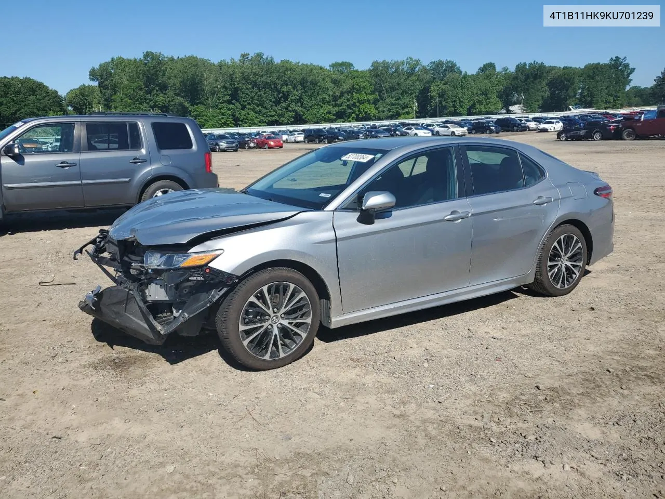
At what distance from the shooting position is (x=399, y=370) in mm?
4484

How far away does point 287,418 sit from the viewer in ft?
12.4

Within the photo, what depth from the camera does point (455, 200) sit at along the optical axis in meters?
5.21

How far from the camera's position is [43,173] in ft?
30.7

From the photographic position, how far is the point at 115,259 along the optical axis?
4852 mm

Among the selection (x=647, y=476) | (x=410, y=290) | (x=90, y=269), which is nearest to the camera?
(x=647, y=476)

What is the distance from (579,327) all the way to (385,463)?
2838 millimetres

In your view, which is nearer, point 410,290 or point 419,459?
point 419,459

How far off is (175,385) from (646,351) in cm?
363

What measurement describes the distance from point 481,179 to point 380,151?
100cm

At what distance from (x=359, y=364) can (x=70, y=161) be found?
693 centimetres

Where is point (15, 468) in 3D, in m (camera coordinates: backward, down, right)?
(-3.26, 1.18, -1.71)

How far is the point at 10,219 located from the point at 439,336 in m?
9.10

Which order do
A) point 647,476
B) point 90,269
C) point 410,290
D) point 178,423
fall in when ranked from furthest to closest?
1. point 90,269
2. point 410,290
3. point 178,423
4. point 647,476

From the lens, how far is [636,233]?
9.12m

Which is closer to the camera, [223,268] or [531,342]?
[223,268]

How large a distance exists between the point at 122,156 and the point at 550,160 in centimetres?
681

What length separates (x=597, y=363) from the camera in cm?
457

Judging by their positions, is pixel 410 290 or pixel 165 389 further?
pixel 410 290

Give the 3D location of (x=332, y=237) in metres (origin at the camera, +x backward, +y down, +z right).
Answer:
(-4.55, -0.09, 0.00)

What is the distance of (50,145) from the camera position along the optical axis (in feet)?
31.3

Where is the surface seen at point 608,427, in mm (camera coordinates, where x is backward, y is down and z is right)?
(-3631, 1069, 1664)

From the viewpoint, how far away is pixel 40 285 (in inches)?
266
